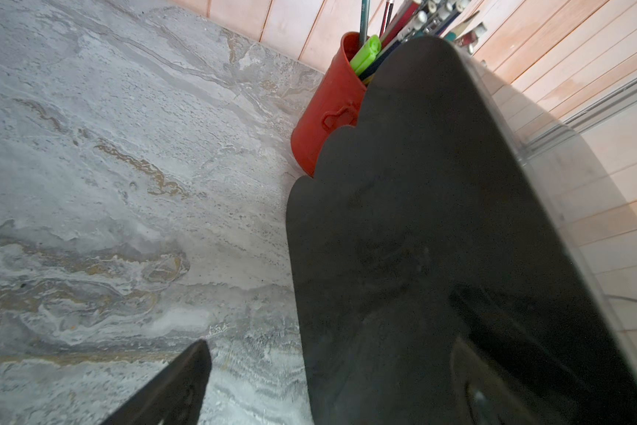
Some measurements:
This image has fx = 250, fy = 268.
Please estimate how far the red cup located at <327, 108> lies ahead of the gripper tips along its pointing axis. Answer: 0.183 metres.
How far left or right of the fingertips is the red cup located at <327, 108>? Answer: Left 0.003 metres.
